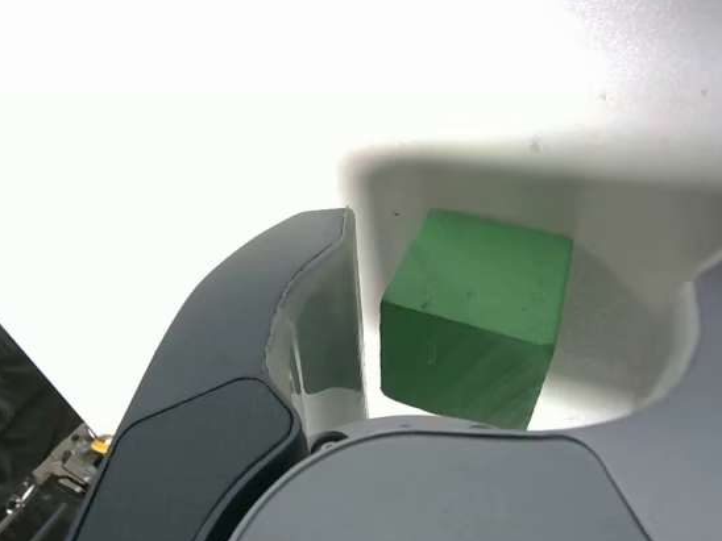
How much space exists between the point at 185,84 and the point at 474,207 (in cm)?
9.5

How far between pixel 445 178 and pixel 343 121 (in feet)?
0.11

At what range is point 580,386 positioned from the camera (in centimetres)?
17.2

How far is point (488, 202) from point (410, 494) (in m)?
0.10

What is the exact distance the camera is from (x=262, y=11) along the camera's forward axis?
0.13 metres

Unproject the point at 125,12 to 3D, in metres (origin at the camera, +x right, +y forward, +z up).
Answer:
(-0.069, 0.147, 0.076)

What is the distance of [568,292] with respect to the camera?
0.15 meters

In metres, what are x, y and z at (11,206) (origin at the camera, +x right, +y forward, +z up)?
(-0.173, 0.247, 0.032)

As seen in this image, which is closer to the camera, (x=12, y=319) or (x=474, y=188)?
(x=474, y=188)

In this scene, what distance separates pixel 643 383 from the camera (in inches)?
6.31

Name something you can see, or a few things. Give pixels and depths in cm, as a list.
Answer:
- green cube (477, 320): 11.8 cm

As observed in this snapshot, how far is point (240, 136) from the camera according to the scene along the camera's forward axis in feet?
0.53

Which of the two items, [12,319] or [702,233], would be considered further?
[12,319]

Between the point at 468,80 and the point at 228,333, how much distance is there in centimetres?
8.2

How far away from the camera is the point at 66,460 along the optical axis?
2734 mm

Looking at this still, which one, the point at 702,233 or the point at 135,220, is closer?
the point at 702,233

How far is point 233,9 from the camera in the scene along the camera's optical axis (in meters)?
0.13

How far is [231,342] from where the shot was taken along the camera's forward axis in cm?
8.0
